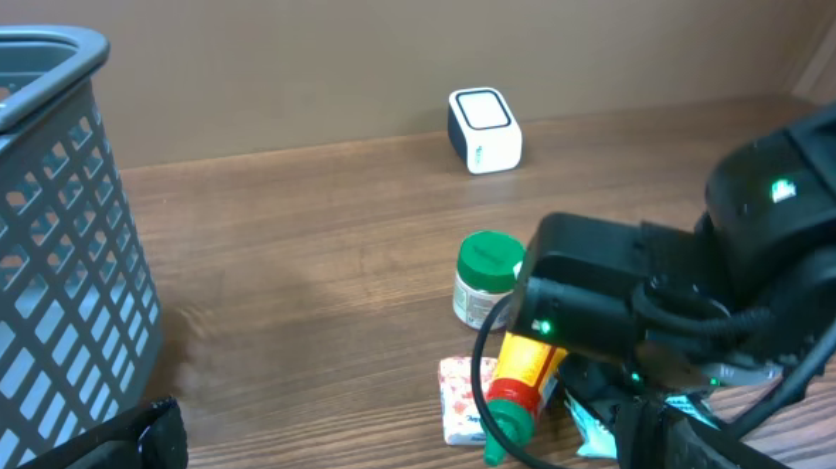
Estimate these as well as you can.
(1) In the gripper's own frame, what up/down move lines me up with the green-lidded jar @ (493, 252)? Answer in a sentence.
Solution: The gripper should go 12.2 centimetres down.
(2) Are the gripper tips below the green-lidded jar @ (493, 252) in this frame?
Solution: Yes.
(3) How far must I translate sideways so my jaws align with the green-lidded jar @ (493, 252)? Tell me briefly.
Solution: Just about 8.3 centimetres to the right.
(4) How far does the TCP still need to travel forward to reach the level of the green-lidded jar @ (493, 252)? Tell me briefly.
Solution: 33.4 centimetres ahead.
